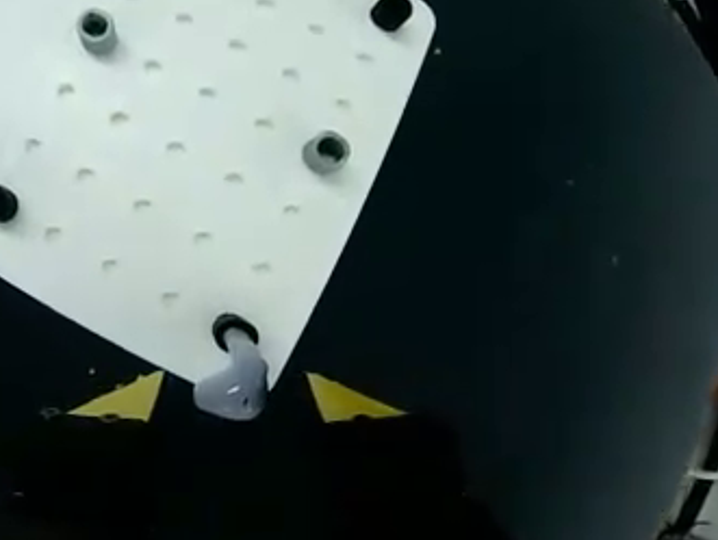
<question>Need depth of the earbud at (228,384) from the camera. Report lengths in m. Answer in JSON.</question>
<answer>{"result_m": 0.103}</answer>
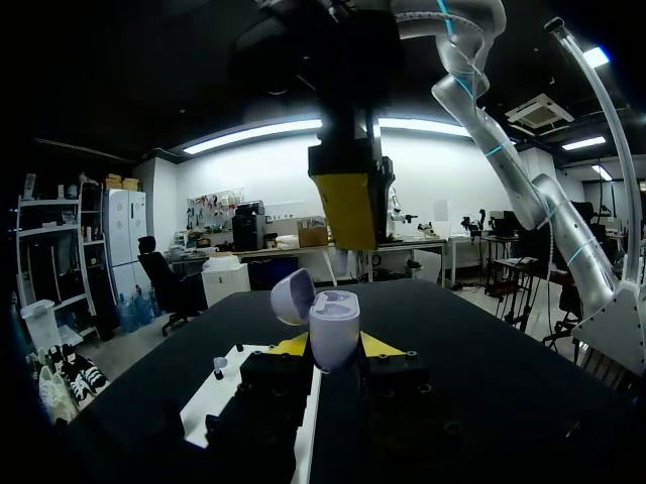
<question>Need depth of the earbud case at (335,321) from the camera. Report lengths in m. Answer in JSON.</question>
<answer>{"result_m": 0.097}</answer>
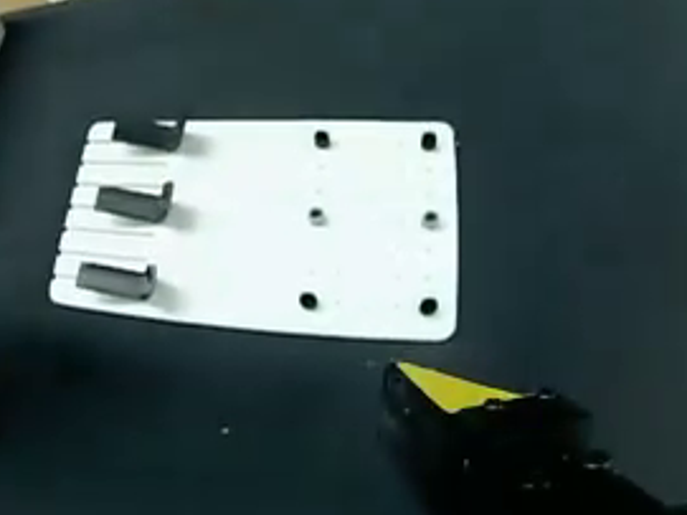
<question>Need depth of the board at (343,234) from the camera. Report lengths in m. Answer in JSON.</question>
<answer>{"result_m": 0.373}</answer>
